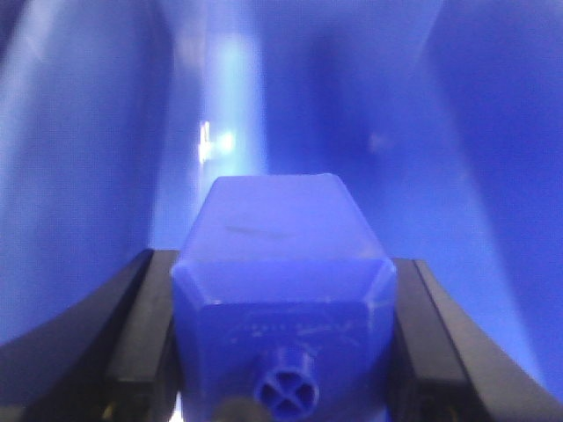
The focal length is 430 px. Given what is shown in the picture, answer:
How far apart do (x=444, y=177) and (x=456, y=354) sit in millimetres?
324

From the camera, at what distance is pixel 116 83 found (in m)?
0.346

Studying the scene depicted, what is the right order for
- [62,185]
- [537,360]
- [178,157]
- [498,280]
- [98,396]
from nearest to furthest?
[98,396], [62,185], [537,360], [498,280], [178,157]

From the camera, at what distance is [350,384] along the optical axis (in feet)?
0.272

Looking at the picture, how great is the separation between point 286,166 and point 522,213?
18.4 cm

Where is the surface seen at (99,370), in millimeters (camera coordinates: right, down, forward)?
(-30, 31, 76)

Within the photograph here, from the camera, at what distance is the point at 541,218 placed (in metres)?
0.303

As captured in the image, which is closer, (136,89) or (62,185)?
(62,185)

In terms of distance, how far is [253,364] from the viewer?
0.261 feet

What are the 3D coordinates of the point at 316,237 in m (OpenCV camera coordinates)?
(0.009, 0.010, 0.090)

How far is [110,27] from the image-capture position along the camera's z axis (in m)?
0.337

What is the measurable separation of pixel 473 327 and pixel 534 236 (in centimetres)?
26.9

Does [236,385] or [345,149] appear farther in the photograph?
[345,149]

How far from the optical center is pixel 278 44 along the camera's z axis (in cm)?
45.2

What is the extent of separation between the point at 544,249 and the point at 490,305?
0.185 ft

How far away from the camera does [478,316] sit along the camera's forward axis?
1.049 ft

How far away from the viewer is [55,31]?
0.250 metres

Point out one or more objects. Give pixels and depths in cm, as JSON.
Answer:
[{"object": "blue block", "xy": [284, 263], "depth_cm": 8.1}, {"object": "blue bin", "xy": [79, 175], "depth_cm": 27.4}]
